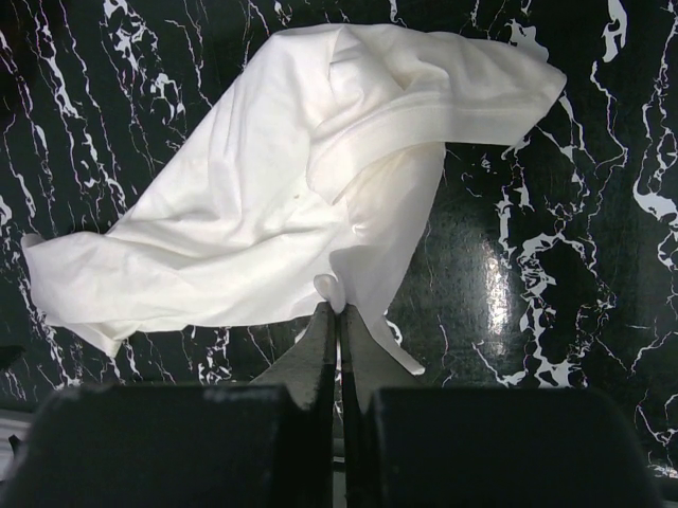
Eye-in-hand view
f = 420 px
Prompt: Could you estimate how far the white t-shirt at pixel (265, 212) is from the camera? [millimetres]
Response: Around 360 mm.

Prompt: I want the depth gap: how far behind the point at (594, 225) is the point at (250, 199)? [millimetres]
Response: Around 53 mm.

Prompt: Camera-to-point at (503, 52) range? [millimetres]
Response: Around 273 mm.

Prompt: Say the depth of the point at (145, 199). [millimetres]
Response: Around 411 mm.

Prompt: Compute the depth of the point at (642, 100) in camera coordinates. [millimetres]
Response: Around 273 mm.

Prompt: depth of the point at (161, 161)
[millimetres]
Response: Around 414 mm.

